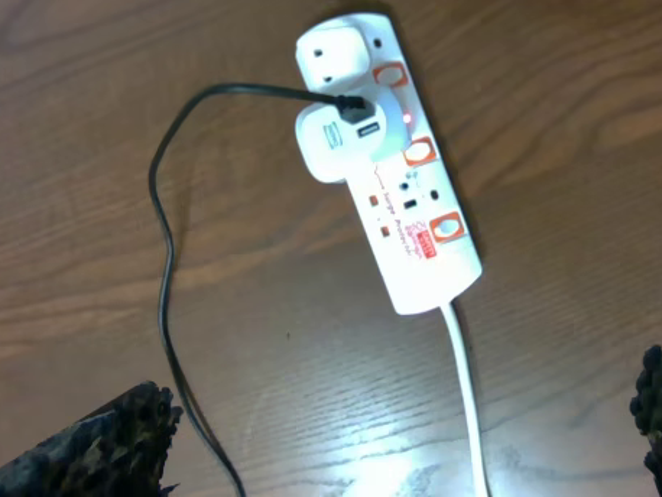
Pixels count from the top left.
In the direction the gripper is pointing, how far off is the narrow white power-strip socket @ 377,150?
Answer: 20.9 cm
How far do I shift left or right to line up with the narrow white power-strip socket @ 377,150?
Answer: Left: 0.5 cm
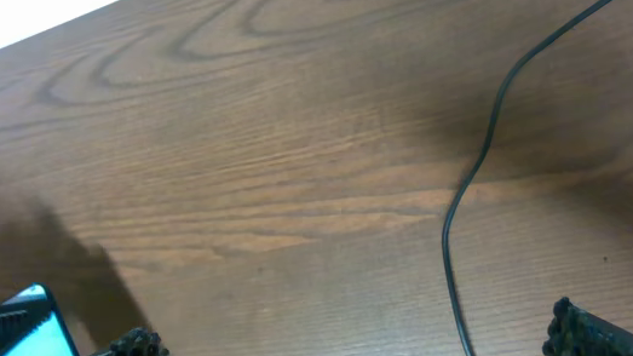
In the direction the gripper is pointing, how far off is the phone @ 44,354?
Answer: 17.4 cm
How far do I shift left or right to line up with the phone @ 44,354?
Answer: Left: 24.9 cm
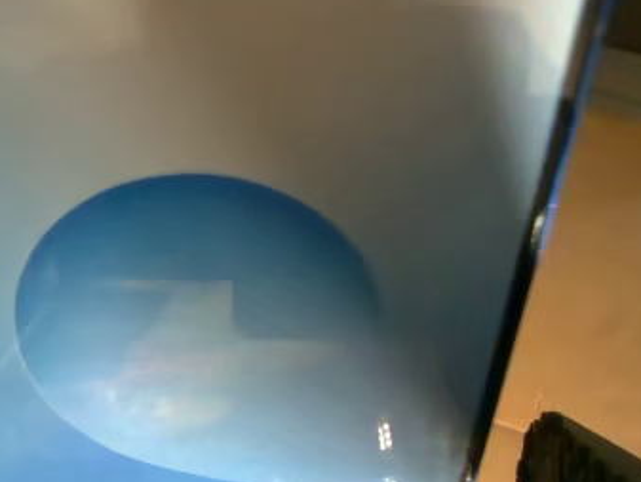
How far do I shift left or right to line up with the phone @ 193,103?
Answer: Left: 0.5 cm
